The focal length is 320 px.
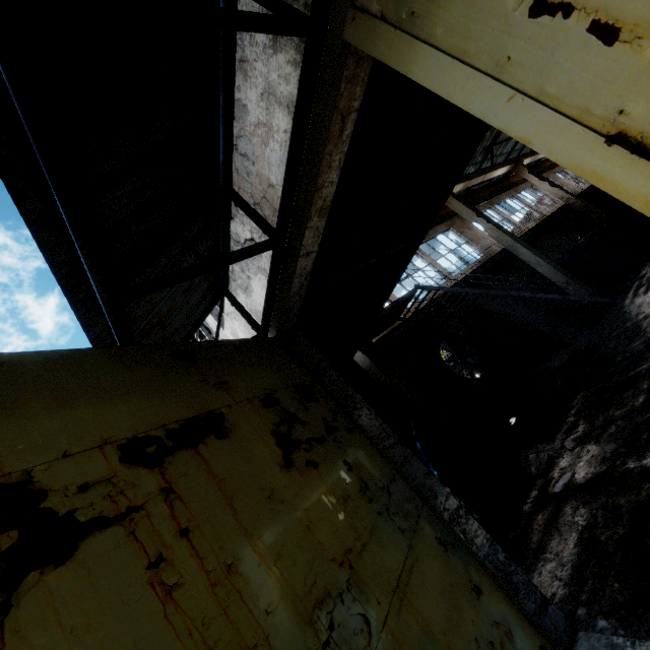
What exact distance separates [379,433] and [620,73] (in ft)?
10.3

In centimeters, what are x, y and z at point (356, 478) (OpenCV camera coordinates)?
(27, 130, 274)

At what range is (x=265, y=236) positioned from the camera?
313 cm

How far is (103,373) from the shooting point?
1955mm

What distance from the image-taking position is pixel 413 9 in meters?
1.45

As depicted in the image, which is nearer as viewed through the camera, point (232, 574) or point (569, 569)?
point (232, 574)

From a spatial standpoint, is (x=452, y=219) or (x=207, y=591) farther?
(x=452, y=219)

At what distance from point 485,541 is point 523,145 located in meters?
29.9

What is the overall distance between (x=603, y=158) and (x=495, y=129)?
2251 cm

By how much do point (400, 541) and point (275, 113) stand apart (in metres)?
3.32

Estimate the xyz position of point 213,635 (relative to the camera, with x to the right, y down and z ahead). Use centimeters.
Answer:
(-46, 127, 133)

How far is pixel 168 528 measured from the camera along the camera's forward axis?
5.01 ft

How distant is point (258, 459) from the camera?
7.25 feet

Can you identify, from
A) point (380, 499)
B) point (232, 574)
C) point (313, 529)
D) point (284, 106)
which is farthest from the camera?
point (380, 499)

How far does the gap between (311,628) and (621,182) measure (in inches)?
93.1

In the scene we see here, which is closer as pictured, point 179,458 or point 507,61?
point 507,61

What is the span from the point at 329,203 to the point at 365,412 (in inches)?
86.6

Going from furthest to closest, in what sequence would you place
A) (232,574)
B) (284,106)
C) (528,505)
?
1. (528,505)
2. (284,106)
3. (232,574)

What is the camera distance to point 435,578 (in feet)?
7.92

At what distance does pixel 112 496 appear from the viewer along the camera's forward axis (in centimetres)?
149

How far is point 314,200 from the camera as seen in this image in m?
2.56

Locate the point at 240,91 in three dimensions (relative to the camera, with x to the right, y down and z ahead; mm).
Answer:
(-657, -1807, 2520)

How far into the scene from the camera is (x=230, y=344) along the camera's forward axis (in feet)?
10.1
